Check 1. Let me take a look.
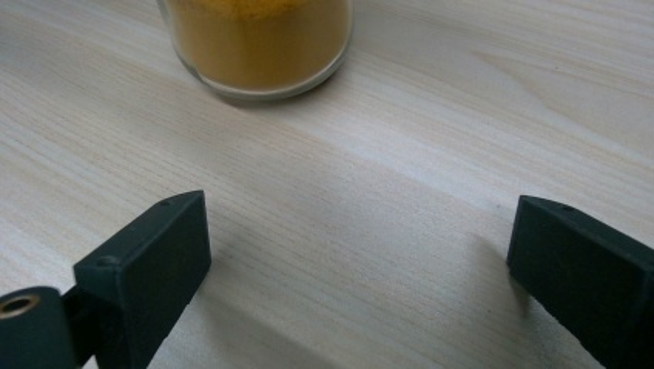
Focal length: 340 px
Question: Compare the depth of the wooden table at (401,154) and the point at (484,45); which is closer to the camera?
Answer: The wooden table at (401,154)

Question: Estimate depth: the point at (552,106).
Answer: About 17.1 cm

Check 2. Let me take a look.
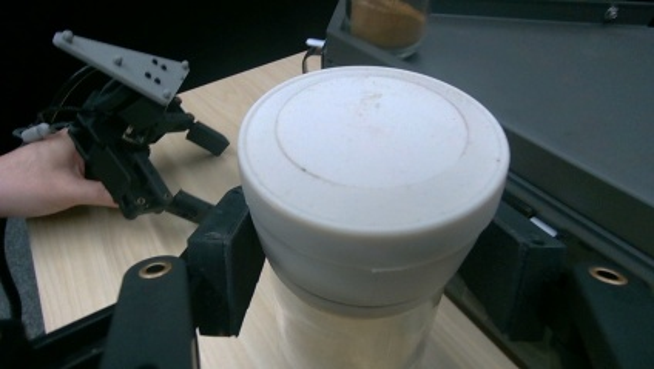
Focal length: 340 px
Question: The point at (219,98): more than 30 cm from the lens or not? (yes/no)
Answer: Yes

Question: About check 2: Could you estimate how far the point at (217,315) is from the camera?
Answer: About 6.7 cm

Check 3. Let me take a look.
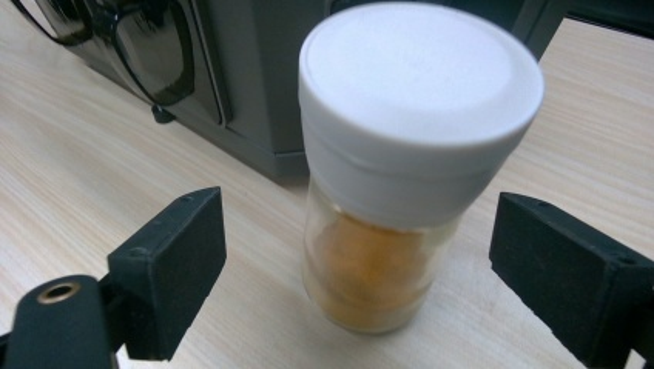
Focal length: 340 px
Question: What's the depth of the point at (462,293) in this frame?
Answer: About 17.6 cm

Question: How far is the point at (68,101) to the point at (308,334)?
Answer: About 26.4 cm

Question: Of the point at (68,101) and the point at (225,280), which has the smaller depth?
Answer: The point at (225,280)

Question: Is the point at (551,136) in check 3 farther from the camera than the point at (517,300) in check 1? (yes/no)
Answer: Yes

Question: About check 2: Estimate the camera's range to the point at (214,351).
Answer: About 19.2 cm

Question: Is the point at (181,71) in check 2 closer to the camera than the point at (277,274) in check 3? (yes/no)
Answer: No

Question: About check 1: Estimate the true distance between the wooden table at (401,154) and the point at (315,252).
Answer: About 6.2 cm

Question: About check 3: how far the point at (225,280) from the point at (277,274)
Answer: About 2.7 cm

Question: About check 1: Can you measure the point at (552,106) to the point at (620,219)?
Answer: About 6.2 cm

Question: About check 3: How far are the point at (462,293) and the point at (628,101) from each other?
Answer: About 23.2 cm

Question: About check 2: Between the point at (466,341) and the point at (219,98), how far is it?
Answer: About 33.6 cm

